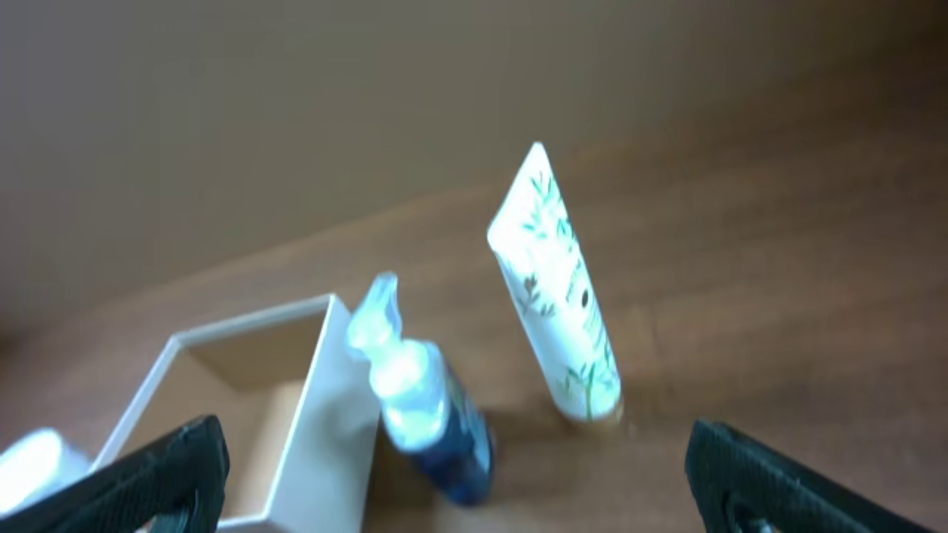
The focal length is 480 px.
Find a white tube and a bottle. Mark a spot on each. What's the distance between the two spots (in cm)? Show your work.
White tube: pixel (531, 236), depth: about 23.5 cm
Bottle: pixel (436, 424), depth: about 29.2 cm
Difference across the image: about 12.2 cm
Depth difference = 29.2 - 23.5 = 5.7 cm
Straight-line distance = sqrt(difference across the image^2 + depth difference^2) = sqrt(12.2^2 + 5.7^2) = 13.5 cm
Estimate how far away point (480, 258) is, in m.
0.55
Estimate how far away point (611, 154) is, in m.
0.60
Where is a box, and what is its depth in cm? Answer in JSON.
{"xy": [258, 369], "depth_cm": 48.7}
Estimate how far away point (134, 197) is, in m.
0.68
